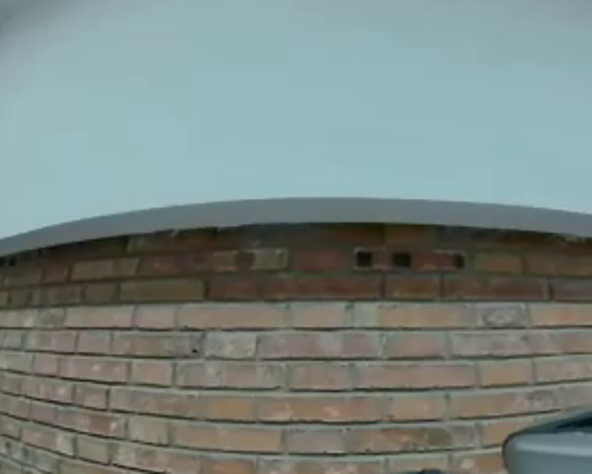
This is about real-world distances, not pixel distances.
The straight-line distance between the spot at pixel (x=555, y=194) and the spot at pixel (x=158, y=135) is 78cm.
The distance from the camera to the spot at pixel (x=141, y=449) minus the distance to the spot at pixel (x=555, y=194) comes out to 14cm.
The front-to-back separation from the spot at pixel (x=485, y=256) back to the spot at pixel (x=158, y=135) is 14cm.
